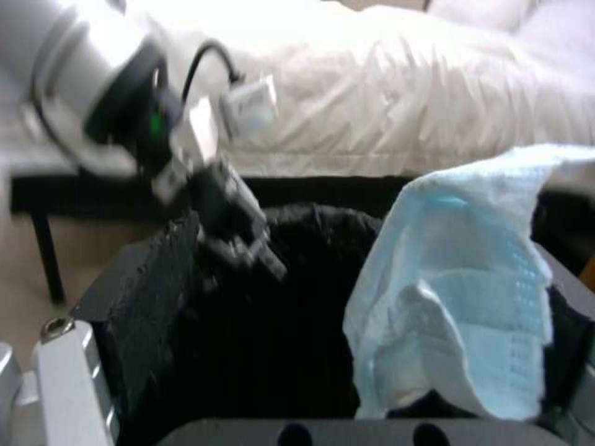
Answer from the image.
Okay, the spot at pixel [323, 20] versus the spot at pixel [553, 59]: which one's closer to the camera?
the spot at pixel [323, 20]
Of the spot at pixel [556, 121] and the spot at pixel [406, 74], which lies nearer to the camera?
the spot at pixel [406, 74]
The spot at pixel [300, 30] or the spot at pixel [574, 211]: which one is nearer the camera?
the spot at pixel [300, 30]
Could you estimate how far the spot at pixel [586, 257] is from the camera?
103.1 cm
Q: distance between the spot at pixel [574, 211] and the spot at pixel [556, 121]?
39.7 cm
How far apart, point to point, are the spot at pixel [323, 20] and the spot at pixel [300, 30]?
5.9 cm
